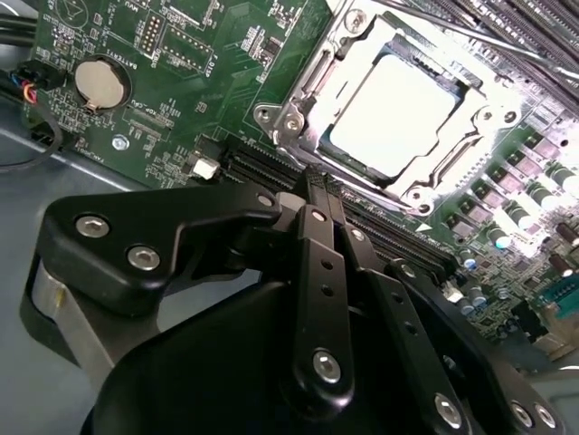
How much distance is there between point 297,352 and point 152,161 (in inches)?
5.50

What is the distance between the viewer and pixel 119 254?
7.0cm

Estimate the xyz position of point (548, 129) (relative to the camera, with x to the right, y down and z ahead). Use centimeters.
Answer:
(11.8, -3.9, 16.0)

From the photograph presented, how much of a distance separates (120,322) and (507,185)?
17.3cm

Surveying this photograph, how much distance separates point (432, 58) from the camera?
143 millimetres

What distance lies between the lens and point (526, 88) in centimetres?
15.1

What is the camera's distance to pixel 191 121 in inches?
6.41

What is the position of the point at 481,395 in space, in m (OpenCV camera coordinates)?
(0.045, 0.042, 0.083)

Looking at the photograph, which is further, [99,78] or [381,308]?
[99,78]

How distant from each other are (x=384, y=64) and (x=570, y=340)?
18.8cm

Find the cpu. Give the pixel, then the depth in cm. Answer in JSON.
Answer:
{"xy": [391, 119], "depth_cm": 15.2}

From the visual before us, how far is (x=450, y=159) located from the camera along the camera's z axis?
0.540ft

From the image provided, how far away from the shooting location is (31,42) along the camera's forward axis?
0.507 ft

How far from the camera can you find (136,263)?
6.9cm

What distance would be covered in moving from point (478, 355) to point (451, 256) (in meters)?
0.118

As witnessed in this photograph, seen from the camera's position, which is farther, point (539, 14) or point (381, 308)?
point (539, 14)

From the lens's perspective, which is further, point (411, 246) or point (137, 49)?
point (411, 246)

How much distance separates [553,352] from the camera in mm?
205
